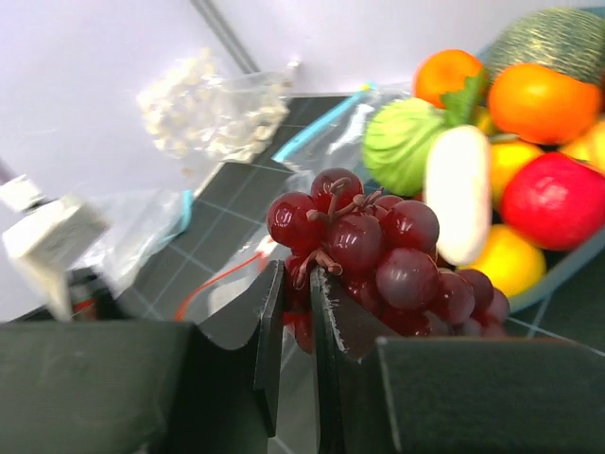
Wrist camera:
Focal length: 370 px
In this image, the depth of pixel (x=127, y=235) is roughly 723 millimetres.
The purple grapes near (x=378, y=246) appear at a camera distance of 128 millimetres.
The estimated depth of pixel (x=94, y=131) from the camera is 673 millimetres.
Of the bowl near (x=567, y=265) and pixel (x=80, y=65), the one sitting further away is pixel (x=80, y=65).
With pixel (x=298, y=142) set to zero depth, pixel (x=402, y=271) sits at -492 millimetres.
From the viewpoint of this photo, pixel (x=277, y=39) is 722 millimetres away.
